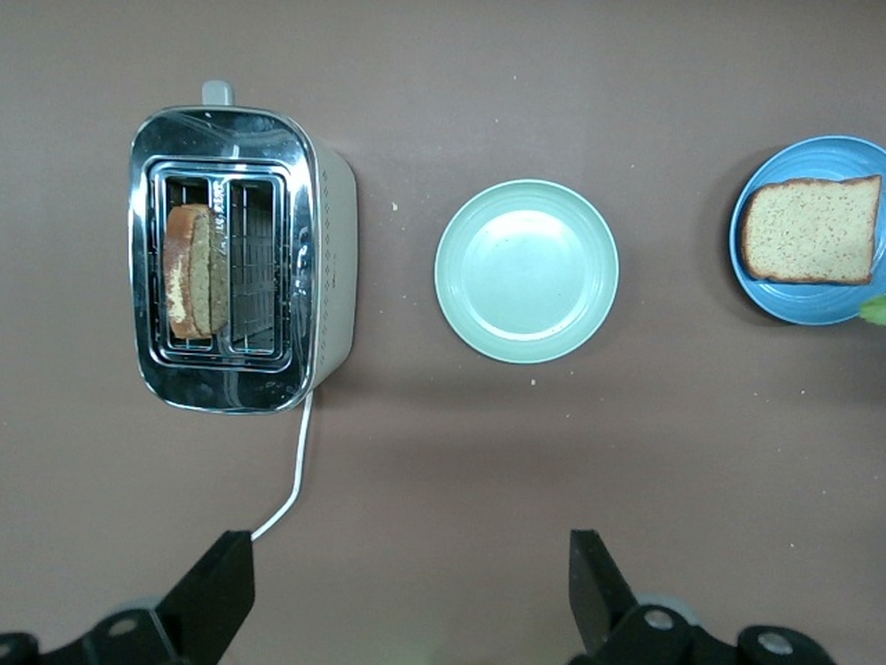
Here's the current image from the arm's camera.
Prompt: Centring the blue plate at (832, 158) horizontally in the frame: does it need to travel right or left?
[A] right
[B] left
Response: B

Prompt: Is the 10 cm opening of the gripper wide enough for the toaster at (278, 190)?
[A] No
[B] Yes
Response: A

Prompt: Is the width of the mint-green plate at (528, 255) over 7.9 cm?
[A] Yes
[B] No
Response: A

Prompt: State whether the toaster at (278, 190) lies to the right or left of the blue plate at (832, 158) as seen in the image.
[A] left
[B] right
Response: A

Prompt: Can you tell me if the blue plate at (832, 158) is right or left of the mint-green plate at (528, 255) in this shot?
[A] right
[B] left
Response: A

